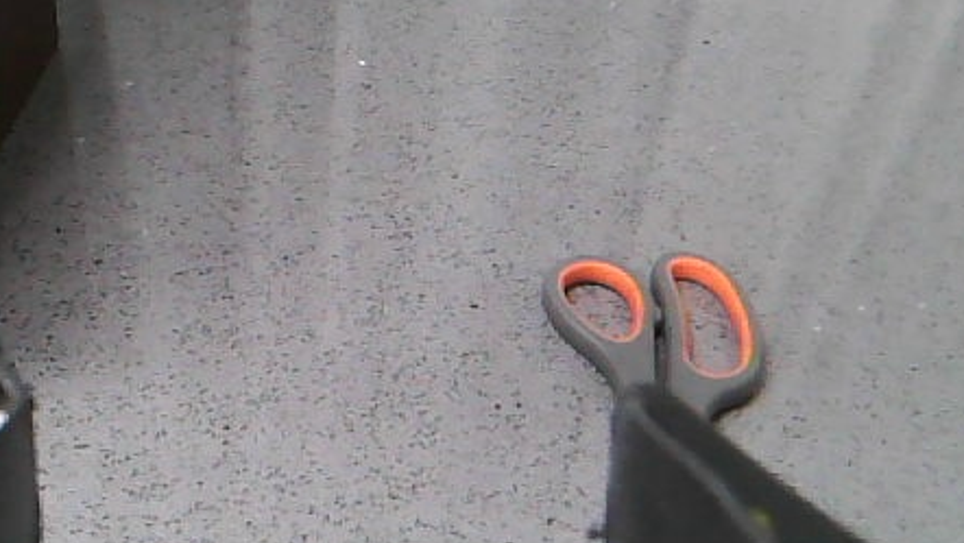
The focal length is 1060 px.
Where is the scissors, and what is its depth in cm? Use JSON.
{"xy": [651, 352], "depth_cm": 37.9}
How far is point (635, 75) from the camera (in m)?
0.550
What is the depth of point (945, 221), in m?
0.463
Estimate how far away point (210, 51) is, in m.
0.553
